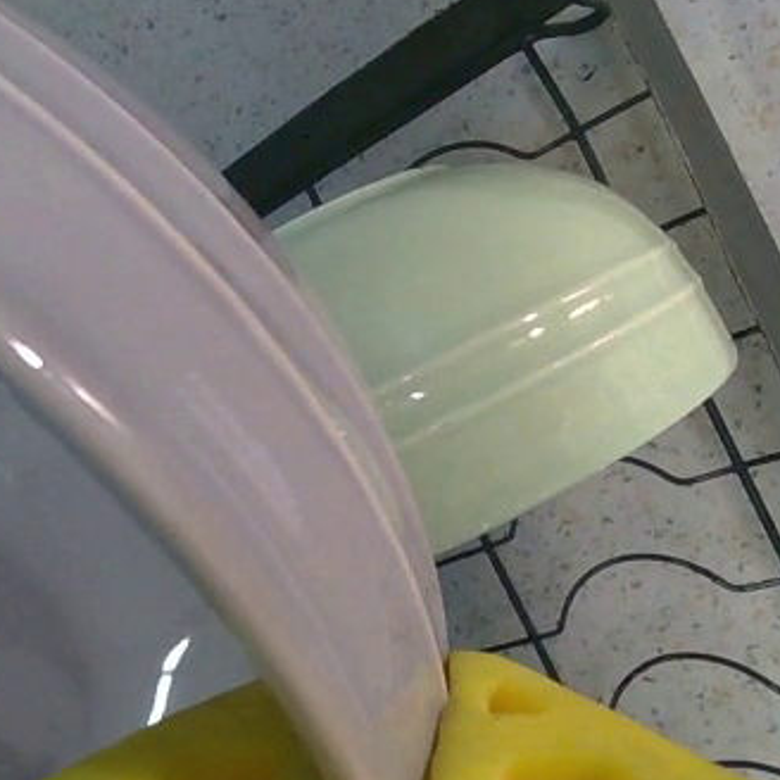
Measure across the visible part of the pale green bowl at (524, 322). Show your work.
Actual span ≈ 7.0 cm
Edges: (443, 169), (596, 470)
Apparent span = √((596 - 443)² + (470 - 169)²) = 338 px
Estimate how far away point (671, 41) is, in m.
0.263
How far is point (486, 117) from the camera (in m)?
0.304
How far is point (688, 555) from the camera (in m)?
0.303
